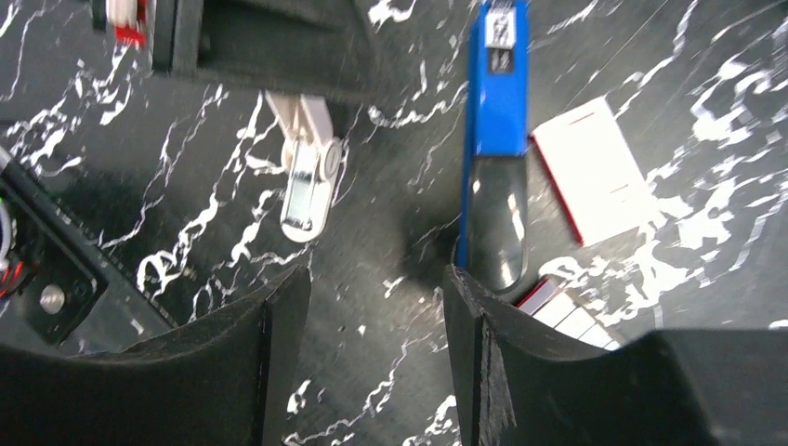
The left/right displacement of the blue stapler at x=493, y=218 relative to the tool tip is 5 centimetres right.
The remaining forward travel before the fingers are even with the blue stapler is 3 centimetres.
